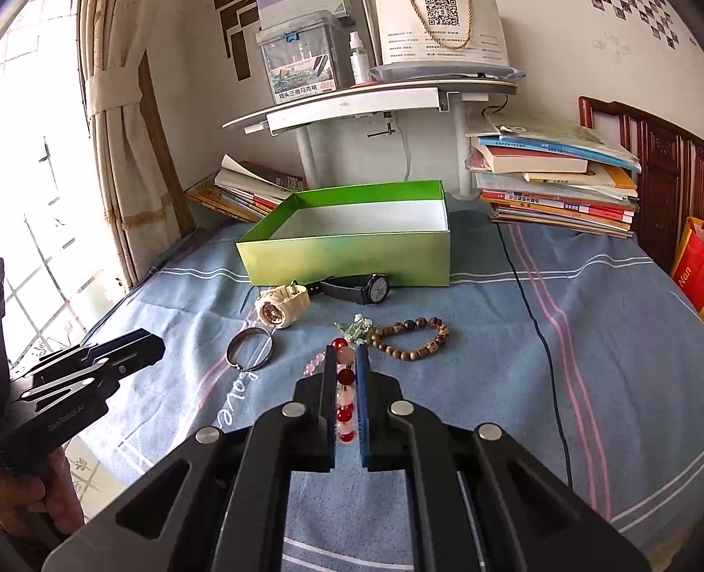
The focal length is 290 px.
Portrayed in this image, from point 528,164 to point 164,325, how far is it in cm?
58.6

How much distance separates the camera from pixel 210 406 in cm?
23.4

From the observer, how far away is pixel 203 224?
2.131 ft

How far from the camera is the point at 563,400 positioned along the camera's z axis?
17.4cm

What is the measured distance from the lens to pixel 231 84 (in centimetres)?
55.8

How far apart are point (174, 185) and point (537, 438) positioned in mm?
763

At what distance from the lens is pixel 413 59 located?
380 millimetres

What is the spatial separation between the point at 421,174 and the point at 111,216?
0.690 metres

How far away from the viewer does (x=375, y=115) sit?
0.560 m

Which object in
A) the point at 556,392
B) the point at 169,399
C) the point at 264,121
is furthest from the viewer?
the point at 264,121

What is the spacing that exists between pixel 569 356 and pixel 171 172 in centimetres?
77.9

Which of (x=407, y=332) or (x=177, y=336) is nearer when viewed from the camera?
(x=407, y=332)

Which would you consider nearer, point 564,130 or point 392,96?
point 392,96

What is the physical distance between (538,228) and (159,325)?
61.1 cm

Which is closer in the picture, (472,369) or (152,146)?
(472,369)

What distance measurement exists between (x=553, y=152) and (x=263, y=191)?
545 mm

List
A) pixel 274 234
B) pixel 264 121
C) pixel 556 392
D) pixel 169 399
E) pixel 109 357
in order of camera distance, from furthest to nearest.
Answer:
pixel 274 234 > pixel 264 121 > pixel 169 399 > pixel 556 392 > pixel 109 357

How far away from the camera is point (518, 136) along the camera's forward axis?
1.021 feet

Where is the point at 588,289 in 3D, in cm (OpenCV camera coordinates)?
(28.2, 0.5, 25.4)

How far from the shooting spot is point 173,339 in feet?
1.074

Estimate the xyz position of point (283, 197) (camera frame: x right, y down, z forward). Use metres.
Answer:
(-0.145, -0.188, 0.571)

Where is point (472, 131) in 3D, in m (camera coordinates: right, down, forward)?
(0.186, -0.235, 0.361)

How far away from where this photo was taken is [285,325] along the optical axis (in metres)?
0.309
